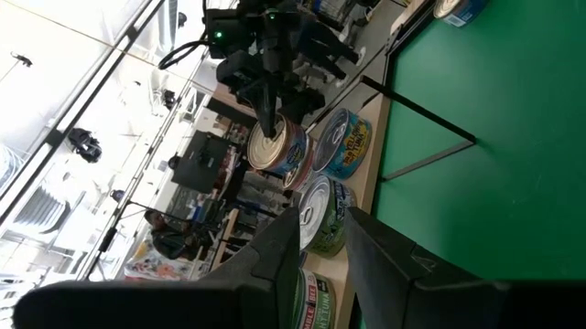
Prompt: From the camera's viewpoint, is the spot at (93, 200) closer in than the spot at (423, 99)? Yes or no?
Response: no

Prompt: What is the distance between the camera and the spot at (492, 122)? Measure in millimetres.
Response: 371 mm

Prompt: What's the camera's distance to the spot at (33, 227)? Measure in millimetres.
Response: 3672 mm

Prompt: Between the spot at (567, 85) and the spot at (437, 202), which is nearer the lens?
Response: the spot at (567, 85)

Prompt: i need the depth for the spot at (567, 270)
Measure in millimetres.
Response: 240 mm

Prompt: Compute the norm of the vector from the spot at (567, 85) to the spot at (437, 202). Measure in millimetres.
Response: 189 mm

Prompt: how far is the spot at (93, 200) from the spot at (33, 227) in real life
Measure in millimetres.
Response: 799 mm

